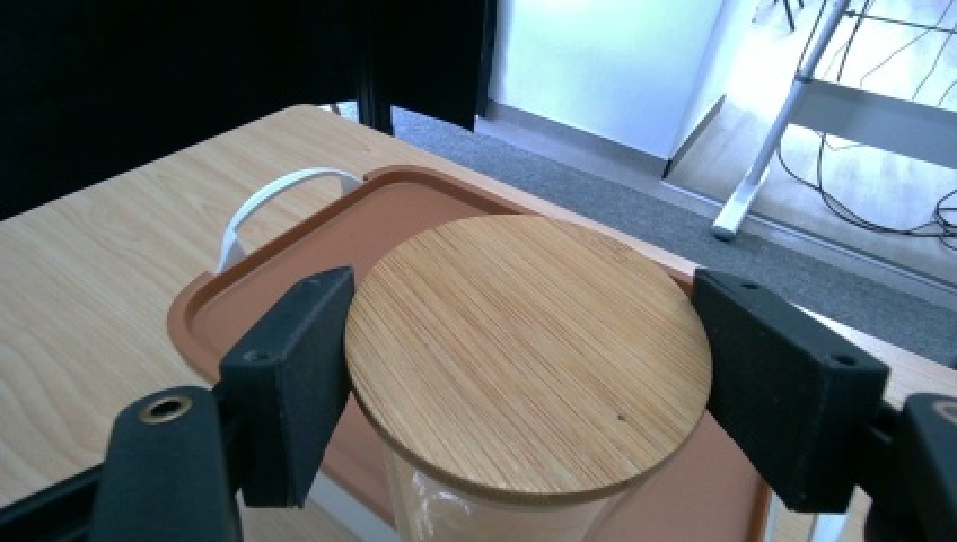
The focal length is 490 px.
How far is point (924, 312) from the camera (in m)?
1.372
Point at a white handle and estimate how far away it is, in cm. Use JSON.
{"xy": [231, 251], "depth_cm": 23.8}
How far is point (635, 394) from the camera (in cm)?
6.9
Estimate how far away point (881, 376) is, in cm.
6.2
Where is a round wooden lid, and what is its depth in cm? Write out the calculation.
Location: (529, 355)
Opposite edges: (348, 359), (709, 359)
Span in pixels = 709 − 348 = 361 px
Physical span ≈ 5.5 cm
Depth = focal length × physical span ÷ span in pixels = 490 × 5.5 ÷ 361 = 7.5 cm
